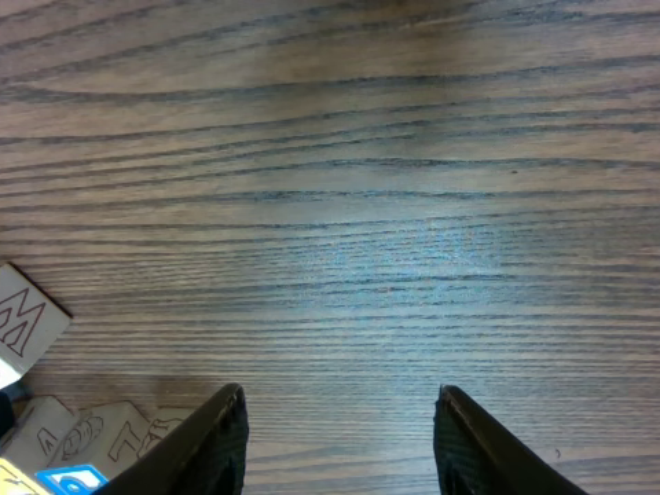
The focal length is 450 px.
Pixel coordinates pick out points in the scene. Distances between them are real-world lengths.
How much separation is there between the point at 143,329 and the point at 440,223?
0.382ft

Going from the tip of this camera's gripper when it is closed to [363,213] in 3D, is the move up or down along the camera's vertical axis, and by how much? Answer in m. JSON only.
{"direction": "up", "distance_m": 0.044}

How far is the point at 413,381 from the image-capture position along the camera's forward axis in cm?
16.9

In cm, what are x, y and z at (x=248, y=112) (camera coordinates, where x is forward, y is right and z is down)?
(11.9, -2.2, -3.6)

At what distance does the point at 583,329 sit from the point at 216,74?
138 mm

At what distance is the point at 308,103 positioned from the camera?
0.12 metres

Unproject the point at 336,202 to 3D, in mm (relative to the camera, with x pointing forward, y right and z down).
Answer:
(131, 2, -13)

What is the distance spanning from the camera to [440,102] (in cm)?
11.2

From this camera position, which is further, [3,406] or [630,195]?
[3,406]

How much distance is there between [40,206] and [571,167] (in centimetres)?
16.0

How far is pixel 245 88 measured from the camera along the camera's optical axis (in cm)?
11.6

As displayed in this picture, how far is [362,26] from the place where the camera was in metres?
0.10

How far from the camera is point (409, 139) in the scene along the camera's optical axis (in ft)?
0.39

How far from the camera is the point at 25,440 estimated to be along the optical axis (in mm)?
186

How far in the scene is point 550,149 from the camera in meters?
0.12

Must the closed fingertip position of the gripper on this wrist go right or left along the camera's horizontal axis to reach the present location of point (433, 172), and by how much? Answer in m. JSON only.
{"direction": "right", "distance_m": 0.027}

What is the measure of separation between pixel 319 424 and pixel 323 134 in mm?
126

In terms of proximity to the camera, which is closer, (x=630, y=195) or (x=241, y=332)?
(x=630, y=195)

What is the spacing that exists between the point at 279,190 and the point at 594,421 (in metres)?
0.15

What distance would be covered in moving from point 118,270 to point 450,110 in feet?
0.39

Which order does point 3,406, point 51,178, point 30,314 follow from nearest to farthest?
1. point 51,178
2. point 30,314
3. point 3,406

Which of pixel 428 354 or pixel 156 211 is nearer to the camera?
pixel 156 211

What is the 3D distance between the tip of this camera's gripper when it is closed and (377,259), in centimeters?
5.6

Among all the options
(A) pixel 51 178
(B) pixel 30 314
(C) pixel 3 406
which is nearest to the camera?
(A) pixel 51 178

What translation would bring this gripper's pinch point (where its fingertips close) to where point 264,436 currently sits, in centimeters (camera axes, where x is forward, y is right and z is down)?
(10.4, -3.1, 5.0)

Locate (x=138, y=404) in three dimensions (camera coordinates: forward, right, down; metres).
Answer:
(0.197, -0.084, 0.069)

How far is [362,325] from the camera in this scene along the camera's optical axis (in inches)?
6.13
